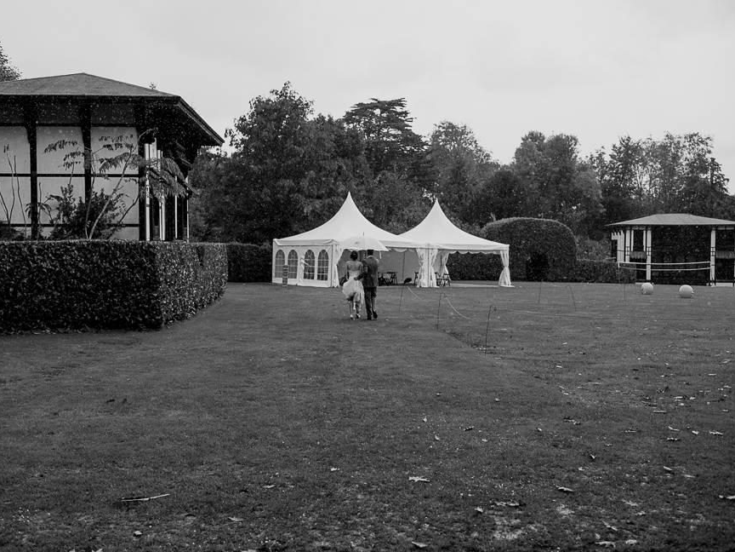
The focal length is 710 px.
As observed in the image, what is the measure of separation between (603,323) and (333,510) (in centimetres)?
1301

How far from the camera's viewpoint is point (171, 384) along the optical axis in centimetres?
840

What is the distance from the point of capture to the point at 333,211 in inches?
1558

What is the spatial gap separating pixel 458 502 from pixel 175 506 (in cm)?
180

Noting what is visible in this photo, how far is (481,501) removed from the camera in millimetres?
4604

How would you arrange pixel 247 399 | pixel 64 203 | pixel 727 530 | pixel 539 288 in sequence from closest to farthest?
pixel 727 530, pixel 247 399, pixel 64 203, pixel 539 288

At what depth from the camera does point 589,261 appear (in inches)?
1686

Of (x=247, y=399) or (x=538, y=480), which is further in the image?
(x=247, y=399)

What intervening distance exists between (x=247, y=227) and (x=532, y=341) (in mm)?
28312

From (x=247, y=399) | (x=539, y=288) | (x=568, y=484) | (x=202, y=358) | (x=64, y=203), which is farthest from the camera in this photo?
(x=539, y=288)

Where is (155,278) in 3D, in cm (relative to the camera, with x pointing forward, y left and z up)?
(1340, 403, -6)

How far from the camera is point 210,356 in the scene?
34.5ft

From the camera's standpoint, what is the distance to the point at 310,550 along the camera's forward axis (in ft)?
12.7

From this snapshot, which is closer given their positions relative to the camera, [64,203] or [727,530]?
[727,530]

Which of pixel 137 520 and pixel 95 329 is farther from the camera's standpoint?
pixel 95 329

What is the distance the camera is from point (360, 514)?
171 inches

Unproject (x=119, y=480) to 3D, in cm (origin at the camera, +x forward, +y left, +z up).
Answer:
(493, 173, -142)

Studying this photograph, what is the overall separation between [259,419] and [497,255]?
35.6 m

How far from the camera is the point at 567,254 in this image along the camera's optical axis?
42.3 meters

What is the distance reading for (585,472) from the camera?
5.20 metres

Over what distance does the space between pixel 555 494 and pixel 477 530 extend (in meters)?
0.84

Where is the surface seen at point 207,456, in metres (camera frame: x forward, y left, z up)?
(5.50, 1.24, -1.40)

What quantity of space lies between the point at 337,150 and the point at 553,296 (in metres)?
23.3
